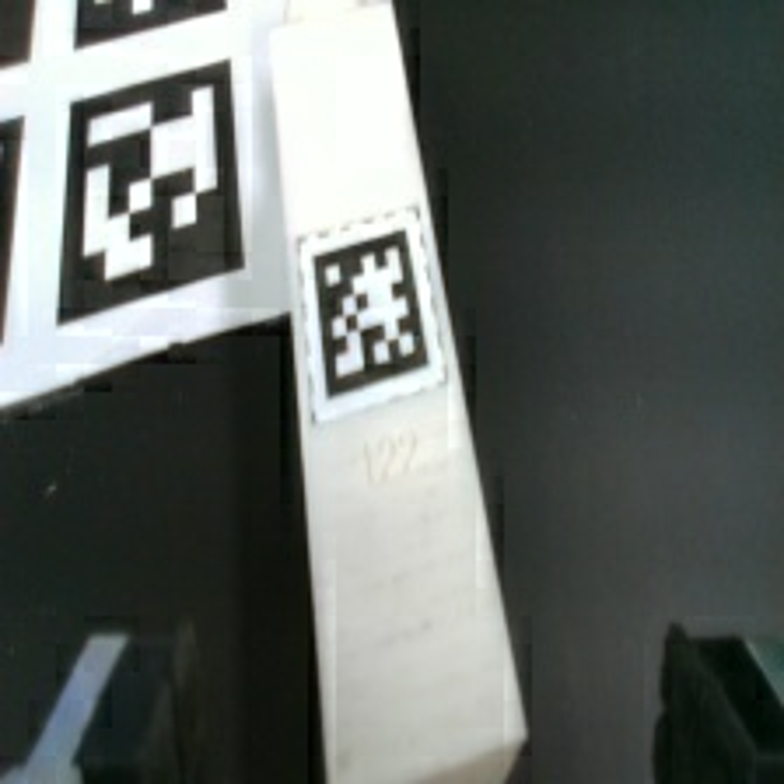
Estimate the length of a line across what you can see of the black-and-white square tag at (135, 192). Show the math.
Actual span: about 4.8 cm
Edge pixels: (68, 196), (235, 187)
Span in pixels = sqrt((235 - 68)^2 + (196 - 187)^2) = 167 px
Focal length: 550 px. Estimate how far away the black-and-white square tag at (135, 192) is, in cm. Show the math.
Depth = focal length * actual span / span in pixels = 550 * 4.8 / 167 = 15.8 cm
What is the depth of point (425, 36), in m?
0.179
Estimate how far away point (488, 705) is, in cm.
8.5
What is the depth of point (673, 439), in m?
0.134
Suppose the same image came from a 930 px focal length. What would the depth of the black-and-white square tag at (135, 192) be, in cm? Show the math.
Depth = focal length * actual span / span in pixels = 930 * 4.8 / 167 = 26.7 cm
